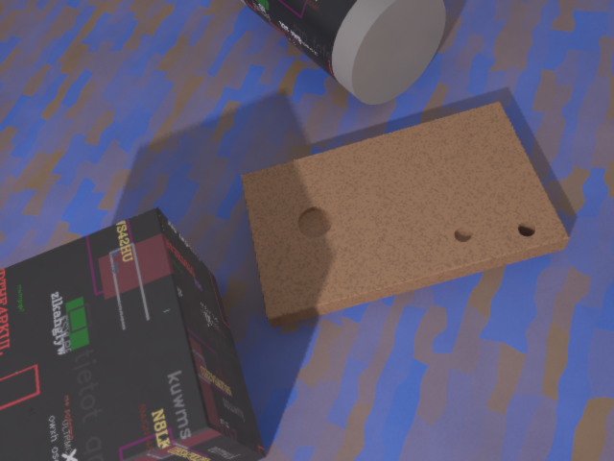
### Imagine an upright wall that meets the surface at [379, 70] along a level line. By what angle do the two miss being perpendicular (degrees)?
approx. 90°

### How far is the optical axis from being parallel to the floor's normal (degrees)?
approx. 30°

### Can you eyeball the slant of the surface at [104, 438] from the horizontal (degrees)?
approx. 0°

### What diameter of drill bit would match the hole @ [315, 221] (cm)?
approx. 1.6 cm

